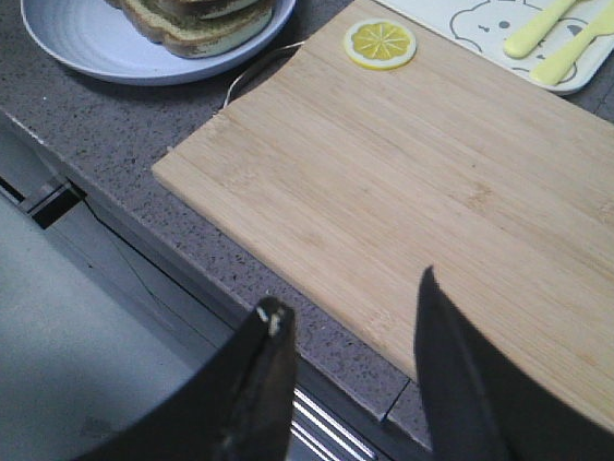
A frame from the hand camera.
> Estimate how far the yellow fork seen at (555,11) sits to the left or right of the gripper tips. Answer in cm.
right: 18.0 centimeters
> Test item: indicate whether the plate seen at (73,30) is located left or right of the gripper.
left
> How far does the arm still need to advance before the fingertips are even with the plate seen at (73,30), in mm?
~367 millimeters
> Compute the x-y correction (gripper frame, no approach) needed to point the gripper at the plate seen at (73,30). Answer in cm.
left: 22.9 centimeters, up: 3.4 centimeters
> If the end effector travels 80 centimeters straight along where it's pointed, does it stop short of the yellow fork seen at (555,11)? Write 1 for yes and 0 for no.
0
